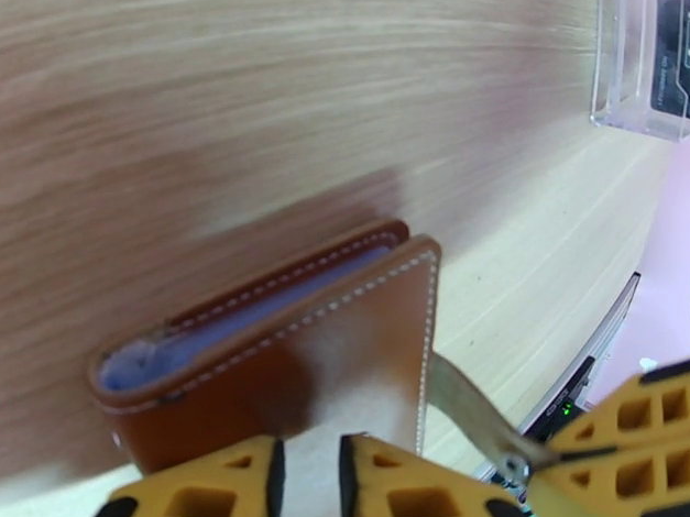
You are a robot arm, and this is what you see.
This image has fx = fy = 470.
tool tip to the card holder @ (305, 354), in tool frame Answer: Left: 0.2 centimeters, then up: 2.3 centimeters, then forward: 0.7 centimeters.
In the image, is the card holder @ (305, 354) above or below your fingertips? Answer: Above.
